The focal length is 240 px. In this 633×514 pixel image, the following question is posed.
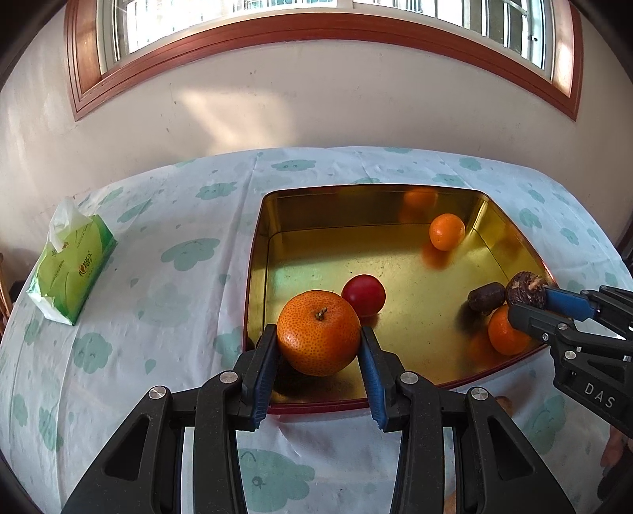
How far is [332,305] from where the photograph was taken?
10.8cm

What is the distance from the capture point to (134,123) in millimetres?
404

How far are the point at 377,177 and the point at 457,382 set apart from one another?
294mm

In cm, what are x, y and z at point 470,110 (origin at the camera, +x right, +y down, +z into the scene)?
(37.2, -38.3, 41.6)

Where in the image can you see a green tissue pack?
(71, 269)

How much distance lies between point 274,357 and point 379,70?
55.0cm

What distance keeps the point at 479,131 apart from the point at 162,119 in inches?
31.14

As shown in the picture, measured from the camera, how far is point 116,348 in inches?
5.99

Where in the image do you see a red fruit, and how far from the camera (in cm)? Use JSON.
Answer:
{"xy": [364, 295], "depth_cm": 16.1}

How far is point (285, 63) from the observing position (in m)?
0.36

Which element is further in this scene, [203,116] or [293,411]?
[203,116]

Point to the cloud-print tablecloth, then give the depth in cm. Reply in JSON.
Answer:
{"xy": [178, 277], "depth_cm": 20.7}

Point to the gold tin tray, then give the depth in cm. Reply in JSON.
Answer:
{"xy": [317, 210], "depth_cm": 22.5}

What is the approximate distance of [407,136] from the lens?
48.6 centimetres

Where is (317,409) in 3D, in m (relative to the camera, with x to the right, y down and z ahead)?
(0.000, 0.062, 0.094)

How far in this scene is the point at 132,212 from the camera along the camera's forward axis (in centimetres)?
29.6

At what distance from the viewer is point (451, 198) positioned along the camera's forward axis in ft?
0.72

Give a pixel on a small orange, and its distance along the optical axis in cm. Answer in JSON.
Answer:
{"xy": [447, 231], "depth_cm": 20.3}

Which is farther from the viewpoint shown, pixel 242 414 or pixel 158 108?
pixel 158 108

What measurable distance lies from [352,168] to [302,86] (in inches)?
10.01

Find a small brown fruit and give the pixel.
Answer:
[505,403]

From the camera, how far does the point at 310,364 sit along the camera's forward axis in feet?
0.32

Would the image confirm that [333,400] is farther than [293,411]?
Yes
